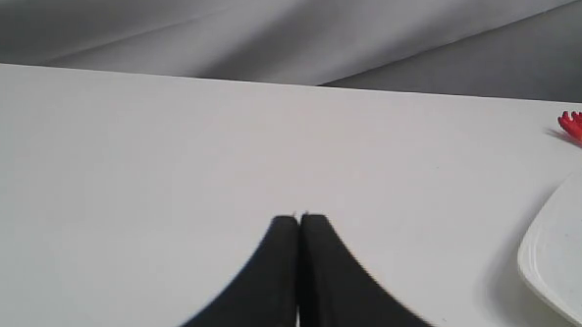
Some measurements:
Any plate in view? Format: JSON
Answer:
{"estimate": true}
